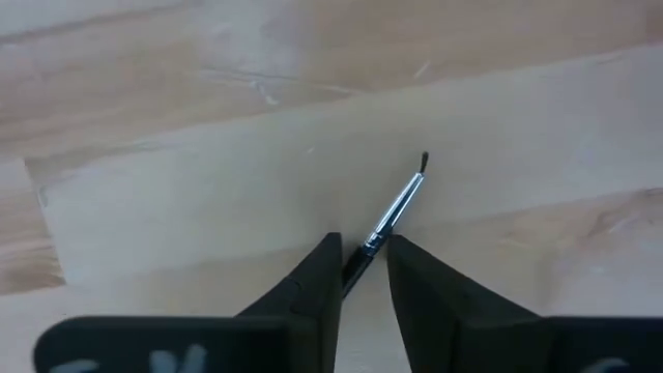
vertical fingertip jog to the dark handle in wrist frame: 0.5 cm down
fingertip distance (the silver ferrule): 0.8 cm
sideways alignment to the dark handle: 0.2 cm left
